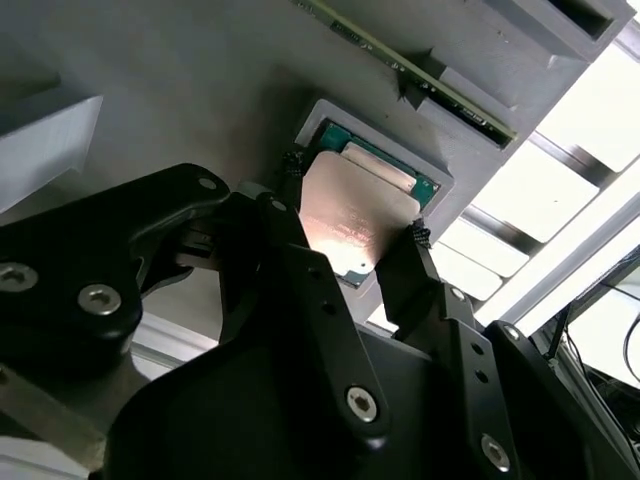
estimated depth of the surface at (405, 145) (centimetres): 14.6
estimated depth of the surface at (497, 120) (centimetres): 11.9
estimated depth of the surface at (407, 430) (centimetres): 6.9
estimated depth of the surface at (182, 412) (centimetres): 5.6
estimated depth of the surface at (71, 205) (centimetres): 7.9
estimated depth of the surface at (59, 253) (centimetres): 6.8
